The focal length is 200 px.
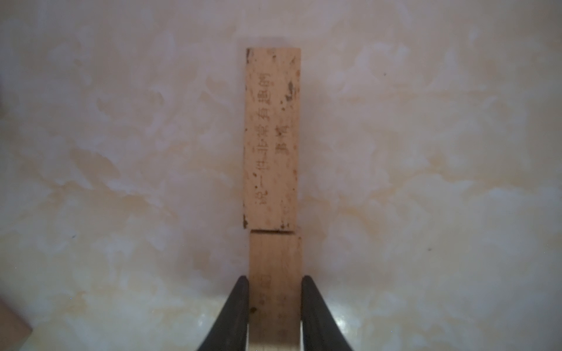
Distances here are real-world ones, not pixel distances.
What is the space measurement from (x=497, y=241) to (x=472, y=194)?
0.026 metres

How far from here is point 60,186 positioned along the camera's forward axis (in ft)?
0.340

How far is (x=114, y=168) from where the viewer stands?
10.2cm

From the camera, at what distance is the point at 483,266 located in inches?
3.86

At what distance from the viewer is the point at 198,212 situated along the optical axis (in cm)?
10.2

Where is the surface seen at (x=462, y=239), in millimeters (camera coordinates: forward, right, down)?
(98, 93, 31)

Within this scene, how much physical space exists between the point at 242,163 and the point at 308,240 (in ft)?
0.164

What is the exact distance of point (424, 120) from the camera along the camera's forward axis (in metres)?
0.096

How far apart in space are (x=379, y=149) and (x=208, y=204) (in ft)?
0.294

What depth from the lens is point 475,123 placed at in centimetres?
9.5

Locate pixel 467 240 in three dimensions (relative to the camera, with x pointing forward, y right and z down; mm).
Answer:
(98, 96, 31)

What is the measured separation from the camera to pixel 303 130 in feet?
0.323

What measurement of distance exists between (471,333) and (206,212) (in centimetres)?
14.7

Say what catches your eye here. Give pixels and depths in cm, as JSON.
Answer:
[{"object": "printed block", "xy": [272, 137], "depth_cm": 8.1}, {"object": "plain block", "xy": [275, 255], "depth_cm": 8.3}]

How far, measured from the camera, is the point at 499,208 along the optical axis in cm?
9.7
